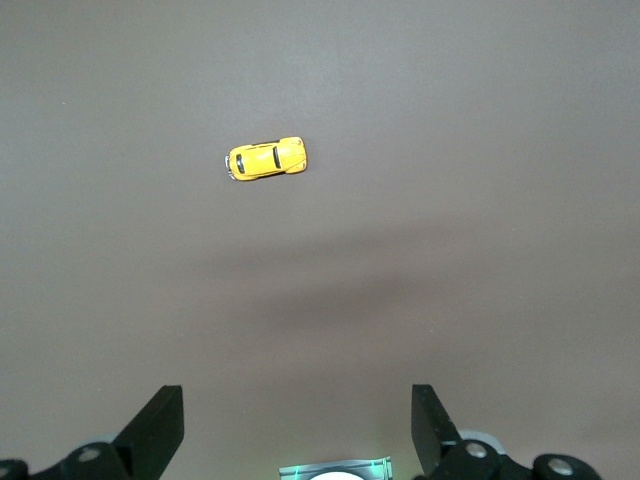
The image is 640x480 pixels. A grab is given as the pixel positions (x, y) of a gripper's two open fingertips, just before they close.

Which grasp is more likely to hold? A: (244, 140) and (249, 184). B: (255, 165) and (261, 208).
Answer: A

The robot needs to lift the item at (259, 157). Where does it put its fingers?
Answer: [[262, 136], [272, 181]]

